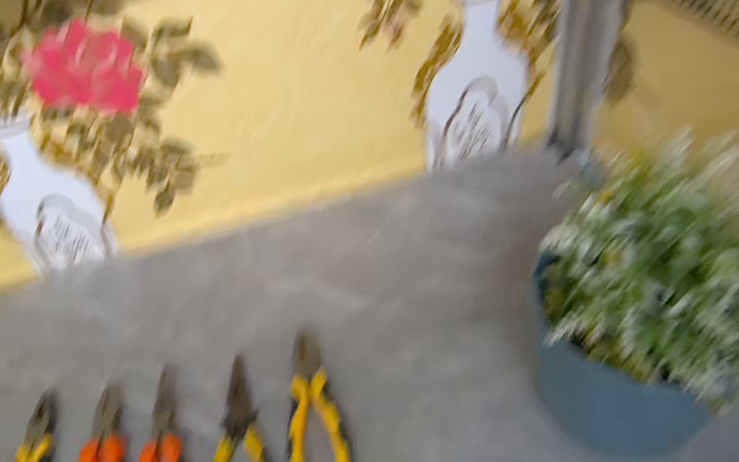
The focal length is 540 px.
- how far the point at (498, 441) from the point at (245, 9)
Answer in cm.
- Approx. 45.4 cm.
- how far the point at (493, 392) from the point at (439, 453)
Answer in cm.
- Approx. 7.4 cm.
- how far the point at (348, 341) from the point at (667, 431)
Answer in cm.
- Approx. 26.1 cm.
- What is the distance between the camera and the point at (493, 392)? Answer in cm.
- Approx. 52.4 cm.
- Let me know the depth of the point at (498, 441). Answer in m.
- Approx. 0.493 m.
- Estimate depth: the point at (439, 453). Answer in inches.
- Approx. 19.1 in.
